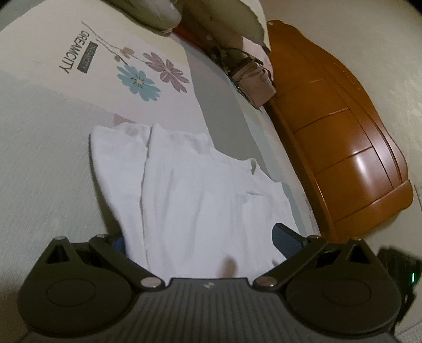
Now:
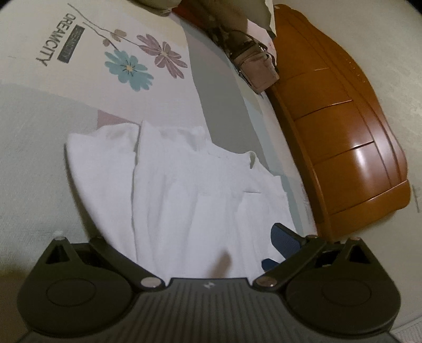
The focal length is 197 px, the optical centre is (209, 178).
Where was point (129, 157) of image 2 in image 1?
[141, 153]
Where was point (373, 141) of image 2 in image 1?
[372, 146]
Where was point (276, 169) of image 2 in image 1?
[277, 178]
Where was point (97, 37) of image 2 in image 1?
[109, 53]
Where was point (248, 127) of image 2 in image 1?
[248, 138]
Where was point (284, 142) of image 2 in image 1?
[285, 154]
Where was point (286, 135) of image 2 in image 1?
[286, 148]
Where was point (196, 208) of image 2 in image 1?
[203, 201]
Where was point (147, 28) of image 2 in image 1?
[151, 47]
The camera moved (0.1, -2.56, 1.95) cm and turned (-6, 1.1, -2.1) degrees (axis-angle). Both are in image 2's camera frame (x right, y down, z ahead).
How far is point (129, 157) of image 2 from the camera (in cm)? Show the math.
Match in image 1: (141, 153)
Lens distortion: too large to triangulate
Depth ~ 13.5 cm
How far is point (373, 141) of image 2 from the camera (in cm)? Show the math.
Match in image 1: (372, 146)
Lens distortion: too large to triangulate
Depth ~ 73.0 cm
